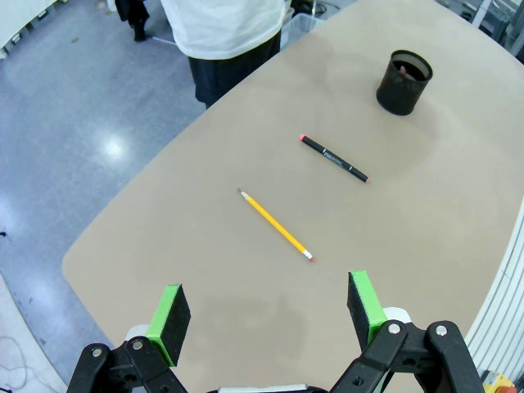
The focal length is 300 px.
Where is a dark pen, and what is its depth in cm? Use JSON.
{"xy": [335, 158], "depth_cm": 47.7}
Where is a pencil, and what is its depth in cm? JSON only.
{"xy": [276, 227], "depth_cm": 44.3}
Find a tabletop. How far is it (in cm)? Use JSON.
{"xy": [426, 246], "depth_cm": 42.7}
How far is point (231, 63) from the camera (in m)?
0.780
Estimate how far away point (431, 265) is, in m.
0.415
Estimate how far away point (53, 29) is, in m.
2.203
